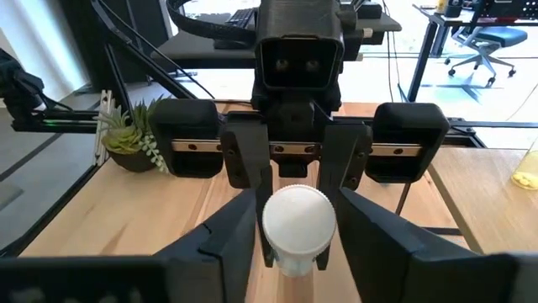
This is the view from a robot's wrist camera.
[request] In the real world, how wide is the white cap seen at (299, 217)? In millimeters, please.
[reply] My estimate is 25 mm.
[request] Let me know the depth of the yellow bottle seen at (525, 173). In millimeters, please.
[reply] It's 257 mm away.
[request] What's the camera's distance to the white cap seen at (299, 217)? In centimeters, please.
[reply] The depth is 9.5 cm.
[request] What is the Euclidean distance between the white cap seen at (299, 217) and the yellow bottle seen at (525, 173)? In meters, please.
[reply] That's roughly 0.282 m.
